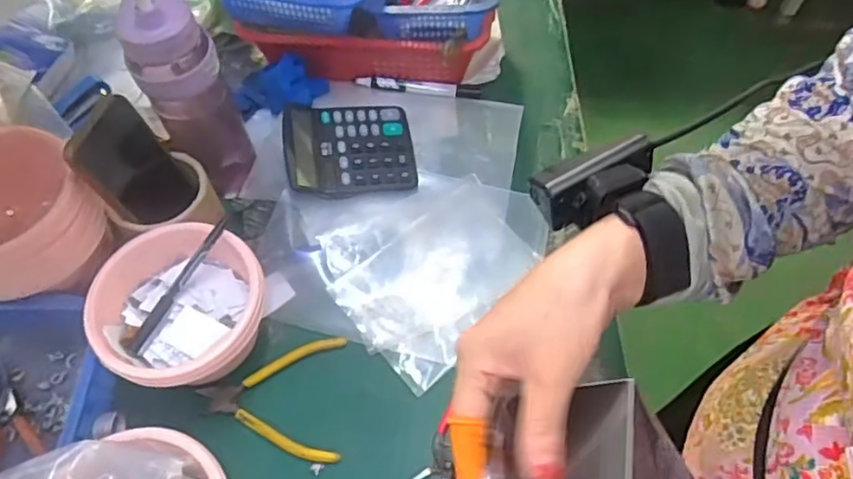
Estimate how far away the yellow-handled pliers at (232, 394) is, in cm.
59.1
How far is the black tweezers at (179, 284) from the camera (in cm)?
56.9
